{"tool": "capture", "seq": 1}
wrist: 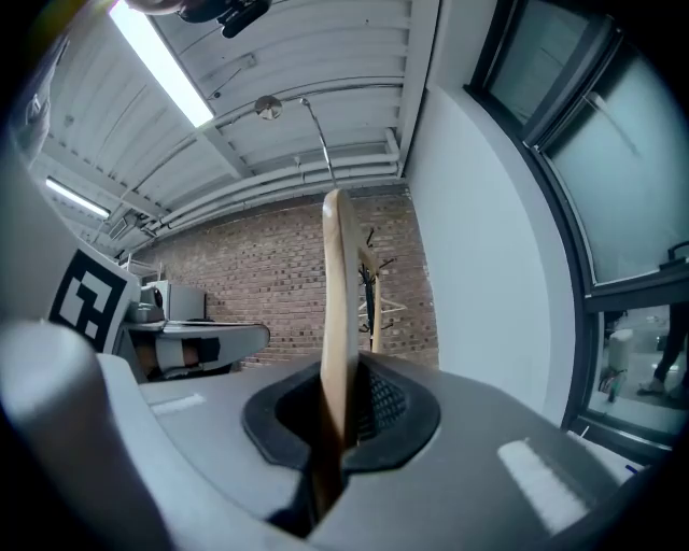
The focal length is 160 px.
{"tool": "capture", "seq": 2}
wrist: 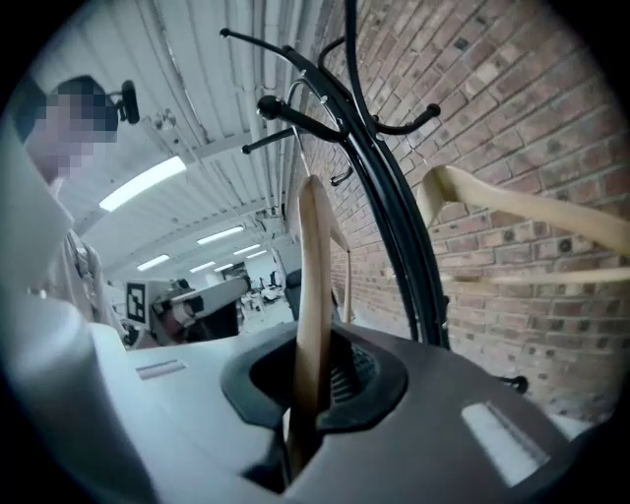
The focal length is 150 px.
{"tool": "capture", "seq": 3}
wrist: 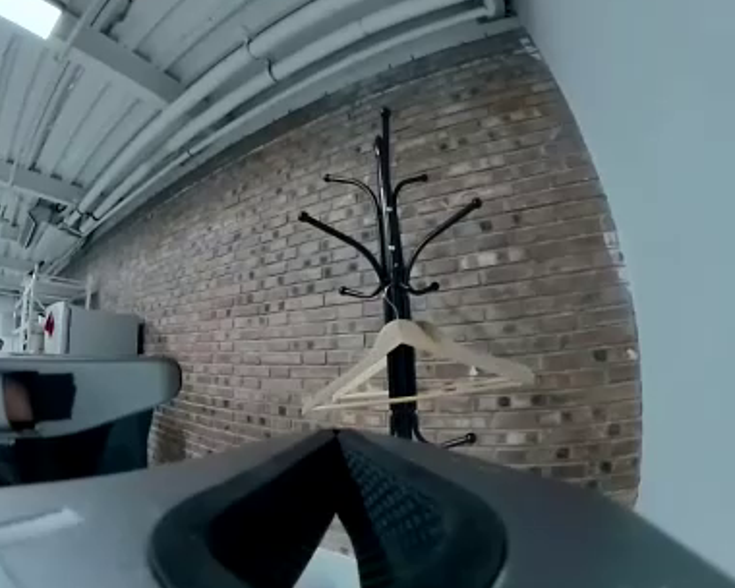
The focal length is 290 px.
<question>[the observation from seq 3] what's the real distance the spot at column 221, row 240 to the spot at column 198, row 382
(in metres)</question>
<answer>0.79 m</answer>
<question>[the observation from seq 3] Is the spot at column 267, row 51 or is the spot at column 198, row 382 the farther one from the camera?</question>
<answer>The spot at column 198, row 382</answer>
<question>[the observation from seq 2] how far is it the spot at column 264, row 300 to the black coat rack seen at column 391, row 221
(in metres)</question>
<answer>3.77 m</answer>
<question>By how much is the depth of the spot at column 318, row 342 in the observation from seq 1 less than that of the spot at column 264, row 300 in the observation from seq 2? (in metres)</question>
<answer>1.97 m</answer>
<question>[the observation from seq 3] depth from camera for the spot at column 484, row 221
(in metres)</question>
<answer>0.95 m</answer>
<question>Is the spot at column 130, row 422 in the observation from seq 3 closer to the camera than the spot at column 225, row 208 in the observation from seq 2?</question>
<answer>Yep</answer>
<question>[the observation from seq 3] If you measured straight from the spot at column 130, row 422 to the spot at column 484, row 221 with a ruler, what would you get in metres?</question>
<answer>1.77 m</answer>
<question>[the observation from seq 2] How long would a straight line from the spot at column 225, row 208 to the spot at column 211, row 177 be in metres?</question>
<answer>1.10 m</answer>
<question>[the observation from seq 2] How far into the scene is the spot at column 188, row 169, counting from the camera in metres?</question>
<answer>1.45 m</answer>
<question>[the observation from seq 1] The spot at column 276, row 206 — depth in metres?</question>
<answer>1.79 m</answer>
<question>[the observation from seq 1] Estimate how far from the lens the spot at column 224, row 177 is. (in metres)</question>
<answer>1.60 m</answer>
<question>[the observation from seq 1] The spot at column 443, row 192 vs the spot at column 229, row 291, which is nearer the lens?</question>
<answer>The spot at column 443, row 192</answer>
